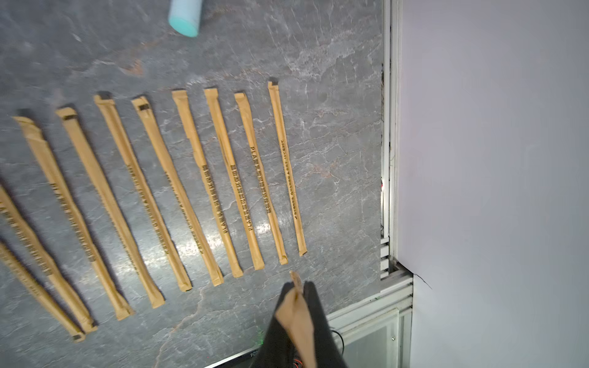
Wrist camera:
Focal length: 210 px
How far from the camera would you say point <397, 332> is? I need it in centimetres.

about 44.9 cm

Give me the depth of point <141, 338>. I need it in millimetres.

about 278 mm

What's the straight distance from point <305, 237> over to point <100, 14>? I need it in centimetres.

about 33.1 cm

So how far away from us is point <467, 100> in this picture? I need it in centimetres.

about 26.8 cm

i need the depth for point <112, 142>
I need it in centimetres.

about 22.0 cm

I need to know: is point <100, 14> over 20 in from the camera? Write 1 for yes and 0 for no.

0

